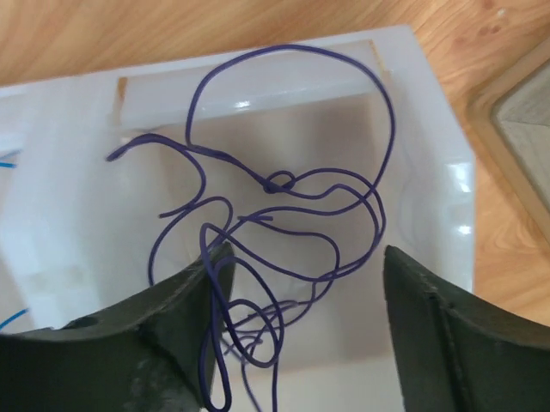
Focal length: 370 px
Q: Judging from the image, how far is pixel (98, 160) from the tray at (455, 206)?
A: I'd say 4 in.
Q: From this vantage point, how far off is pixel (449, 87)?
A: Roughly 7 in from the viewpoint.
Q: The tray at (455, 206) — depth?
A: Maybe 4 in.
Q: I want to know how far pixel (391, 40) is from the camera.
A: That's 5 in.
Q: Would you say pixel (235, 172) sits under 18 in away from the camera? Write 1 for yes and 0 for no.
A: 1
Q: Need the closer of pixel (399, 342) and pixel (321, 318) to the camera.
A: That would be pixel (399, 342).
